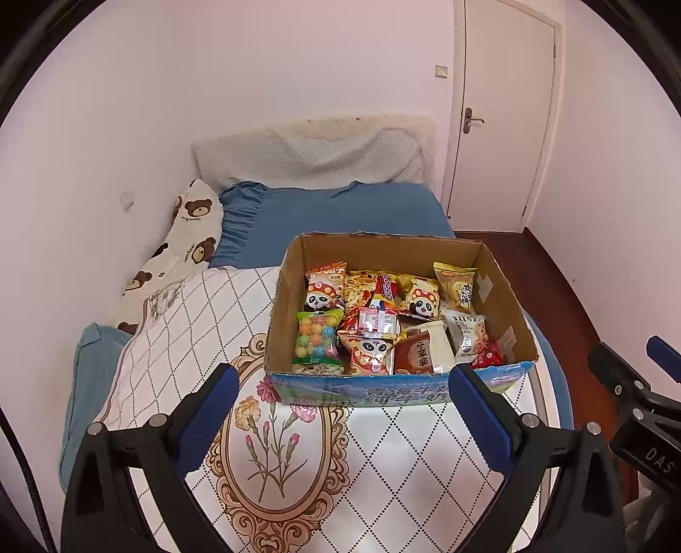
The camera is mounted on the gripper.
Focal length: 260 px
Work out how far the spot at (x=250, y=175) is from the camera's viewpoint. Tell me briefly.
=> The spot at (x=250, y=175) sits 137 centimetres from the camera.
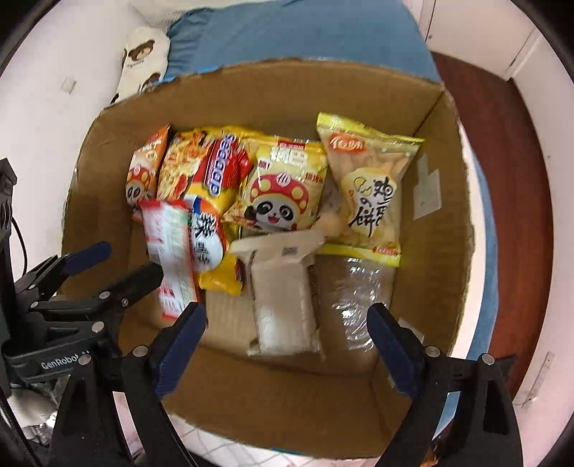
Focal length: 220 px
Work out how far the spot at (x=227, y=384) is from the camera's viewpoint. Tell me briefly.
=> The spot at (x=227, y=384) sits 16 centimetres from the camera.
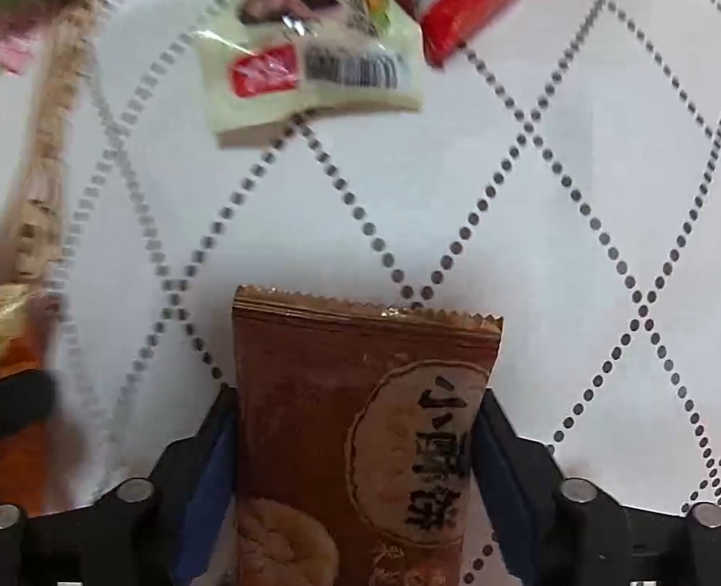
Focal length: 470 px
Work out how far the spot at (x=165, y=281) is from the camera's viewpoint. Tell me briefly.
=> The spot at (x=165, y=281) sits 14 centimetres from the camera.
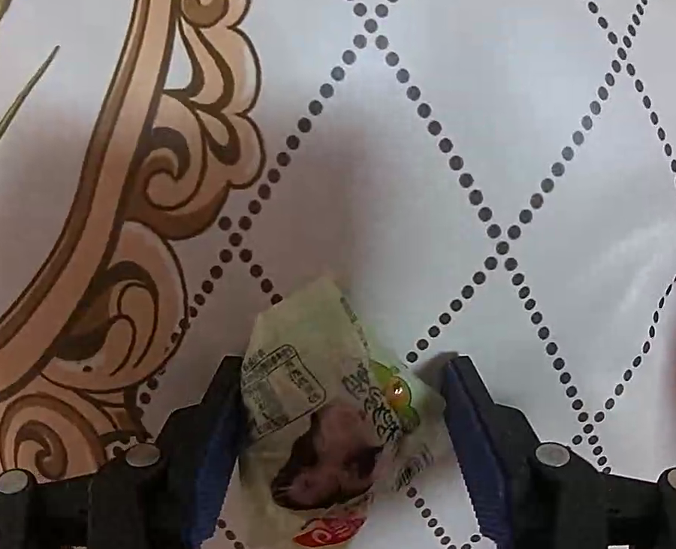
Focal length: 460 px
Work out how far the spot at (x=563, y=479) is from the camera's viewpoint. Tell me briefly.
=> The spot at (x=563, y=479) sits 6 centimetres from the camera.
